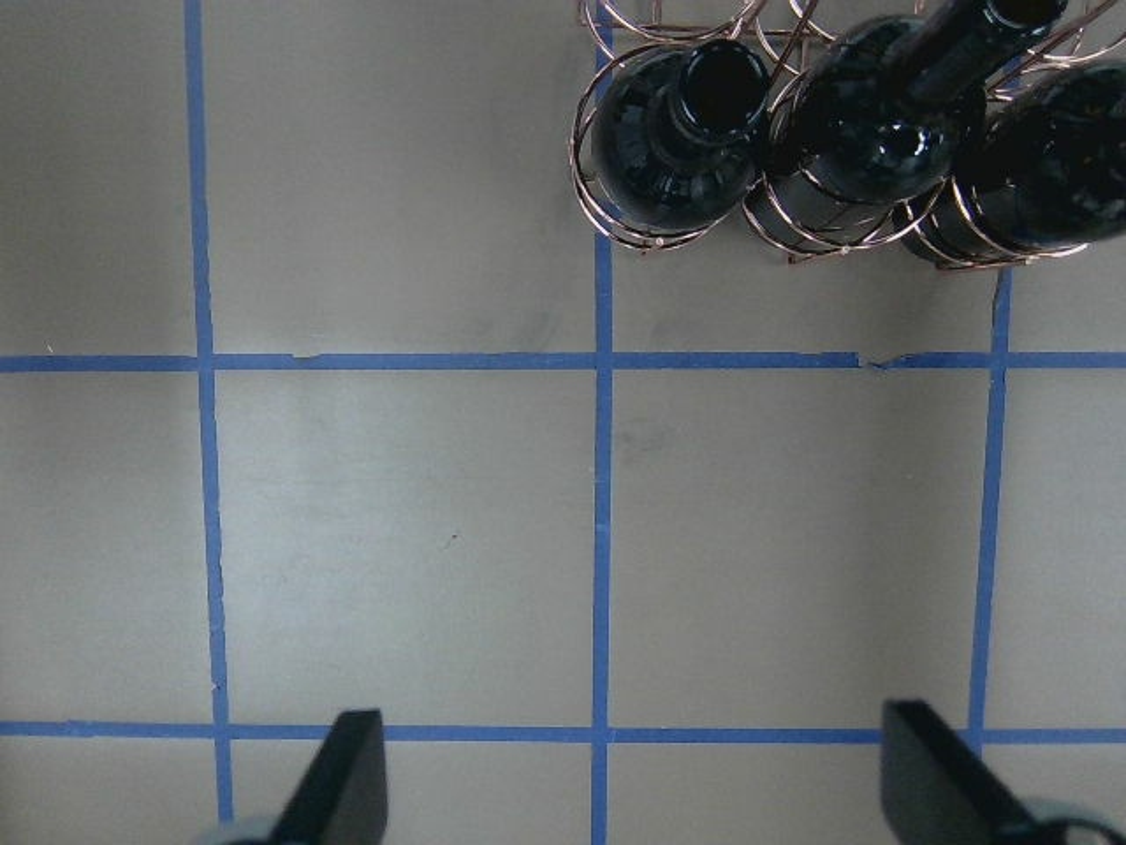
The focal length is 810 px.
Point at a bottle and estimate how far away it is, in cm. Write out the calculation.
Location: (882, 118)
Edge pixels: (835, 42), (968, 138)
Size in pixels = √((968 − 835)² + (138 − 42)²) = 164 px
Real size ≈ 6.4 cm
Depth = focal length × real size ÷ size in pixels = 810 × 6.4 ÷ 164 = 31.6 cm
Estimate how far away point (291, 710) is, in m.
0.52
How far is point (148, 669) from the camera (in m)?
0.52
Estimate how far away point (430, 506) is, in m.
0.51
